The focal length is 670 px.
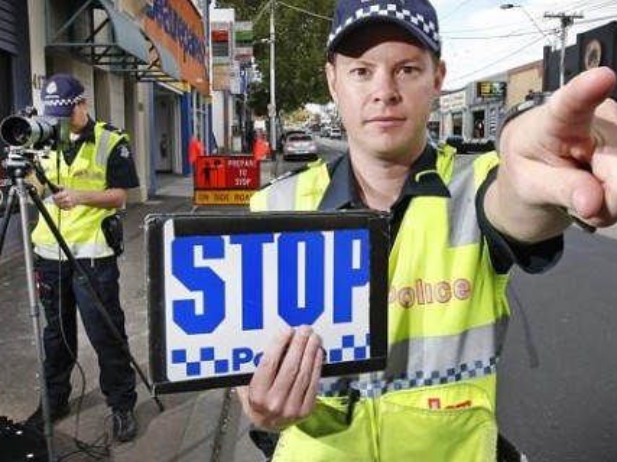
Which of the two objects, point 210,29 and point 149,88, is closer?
point 149,88

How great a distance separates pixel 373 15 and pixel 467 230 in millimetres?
540

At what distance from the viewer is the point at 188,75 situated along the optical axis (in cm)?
2177

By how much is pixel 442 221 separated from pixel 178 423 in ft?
10.1

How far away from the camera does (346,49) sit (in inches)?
64.0

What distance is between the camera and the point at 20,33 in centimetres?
928

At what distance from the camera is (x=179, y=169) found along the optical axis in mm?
25990

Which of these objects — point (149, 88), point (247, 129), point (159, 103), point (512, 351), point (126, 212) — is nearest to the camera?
point (512, 351)

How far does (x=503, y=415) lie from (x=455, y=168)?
3024 millimetres

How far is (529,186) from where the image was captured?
3.87 feet

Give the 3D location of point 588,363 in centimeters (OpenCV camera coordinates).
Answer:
(213, 100, 523)

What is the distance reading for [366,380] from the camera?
4.92ft

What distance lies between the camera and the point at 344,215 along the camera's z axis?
51.8 inches

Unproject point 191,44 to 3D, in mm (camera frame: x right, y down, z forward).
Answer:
(-4020, -6425, 22883)

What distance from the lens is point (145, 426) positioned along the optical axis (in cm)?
413

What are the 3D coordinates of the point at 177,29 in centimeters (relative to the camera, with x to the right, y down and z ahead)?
(-390, -598, 1975)

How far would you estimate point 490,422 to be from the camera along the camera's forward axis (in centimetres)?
153

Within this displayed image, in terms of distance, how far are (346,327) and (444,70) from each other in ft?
2.64

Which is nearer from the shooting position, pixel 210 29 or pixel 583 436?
pixel 583 436

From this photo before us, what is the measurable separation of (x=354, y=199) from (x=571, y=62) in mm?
42490

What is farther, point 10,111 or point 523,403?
point 10,111

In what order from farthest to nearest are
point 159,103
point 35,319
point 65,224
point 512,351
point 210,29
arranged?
point 210,29
point 159,103
point 512,351
point 65,224
point 35,319

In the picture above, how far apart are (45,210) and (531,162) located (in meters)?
2.90
